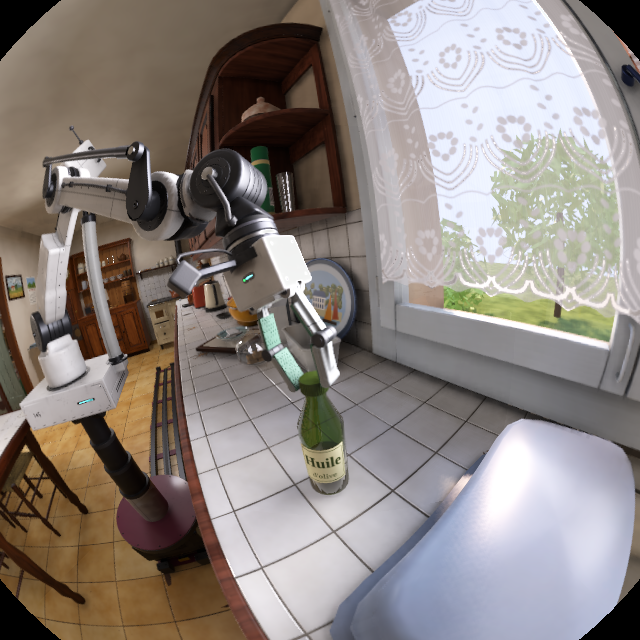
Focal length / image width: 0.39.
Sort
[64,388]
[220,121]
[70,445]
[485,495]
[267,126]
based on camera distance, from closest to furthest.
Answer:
[485,495] < [64,388] < [267,126] < [220,121] < [70,445]

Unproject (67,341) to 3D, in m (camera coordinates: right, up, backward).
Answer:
(-0.784, -0.067, -0.482)

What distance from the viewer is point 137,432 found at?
1611mm

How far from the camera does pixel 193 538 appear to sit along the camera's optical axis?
67.2 centimetres

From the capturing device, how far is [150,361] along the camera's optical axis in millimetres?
3222

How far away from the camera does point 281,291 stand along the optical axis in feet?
0.778

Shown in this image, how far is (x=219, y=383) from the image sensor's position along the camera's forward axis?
2.251 ft

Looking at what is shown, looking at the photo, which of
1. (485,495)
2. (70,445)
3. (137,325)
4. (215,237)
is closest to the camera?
(485,495)

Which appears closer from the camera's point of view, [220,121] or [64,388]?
[64,388]

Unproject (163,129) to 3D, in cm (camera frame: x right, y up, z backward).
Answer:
(-134.3, 163.4, -137.8)

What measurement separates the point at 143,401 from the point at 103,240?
3.323 m

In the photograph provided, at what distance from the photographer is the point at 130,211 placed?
218mm

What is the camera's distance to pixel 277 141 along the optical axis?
766 millimetres

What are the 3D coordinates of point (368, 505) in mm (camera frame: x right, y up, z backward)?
(69, -263, -279)

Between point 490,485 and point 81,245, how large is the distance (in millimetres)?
5570

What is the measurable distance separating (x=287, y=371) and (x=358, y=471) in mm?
220

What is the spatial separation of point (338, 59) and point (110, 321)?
111.8cm

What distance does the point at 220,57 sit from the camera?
1.678 feet

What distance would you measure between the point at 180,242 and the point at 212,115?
388.8 cm

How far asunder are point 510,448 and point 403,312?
40.3cm

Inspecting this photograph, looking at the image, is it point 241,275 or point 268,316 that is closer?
point 241,275

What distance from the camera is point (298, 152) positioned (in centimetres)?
80.0

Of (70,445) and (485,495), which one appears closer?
(485,495)
